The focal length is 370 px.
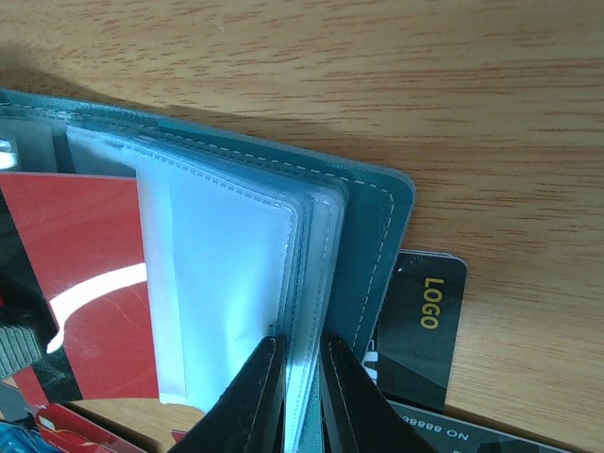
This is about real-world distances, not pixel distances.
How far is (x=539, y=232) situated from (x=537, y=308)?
1.9 cm

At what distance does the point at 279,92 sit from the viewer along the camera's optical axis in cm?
7.5

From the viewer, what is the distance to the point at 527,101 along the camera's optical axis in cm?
6.2

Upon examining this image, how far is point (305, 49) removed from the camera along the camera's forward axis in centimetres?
6.9

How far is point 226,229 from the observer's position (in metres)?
0.087

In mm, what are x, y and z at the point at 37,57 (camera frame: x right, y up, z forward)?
(-64, 41, 90)

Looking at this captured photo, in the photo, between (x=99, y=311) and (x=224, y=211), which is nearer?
(x=224, y=211)

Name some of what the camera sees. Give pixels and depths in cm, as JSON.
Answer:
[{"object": "black card marked LOGO", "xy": [424, 326], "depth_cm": 9.0}]

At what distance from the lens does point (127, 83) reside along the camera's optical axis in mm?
85

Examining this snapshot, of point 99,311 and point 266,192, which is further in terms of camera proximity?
point 99,311

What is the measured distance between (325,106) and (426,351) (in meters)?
0.065

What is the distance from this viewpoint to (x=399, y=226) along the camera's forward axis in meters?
0.079

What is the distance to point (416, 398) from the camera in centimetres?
10.3

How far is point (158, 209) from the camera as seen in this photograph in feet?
0.307

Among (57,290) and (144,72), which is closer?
(144,72)

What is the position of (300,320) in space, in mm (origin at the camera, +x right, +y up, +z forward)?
(0, -24, 92)

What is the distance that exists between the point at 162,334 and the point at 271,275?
52 mm

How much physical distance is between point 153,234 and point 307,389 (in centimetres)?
6.0
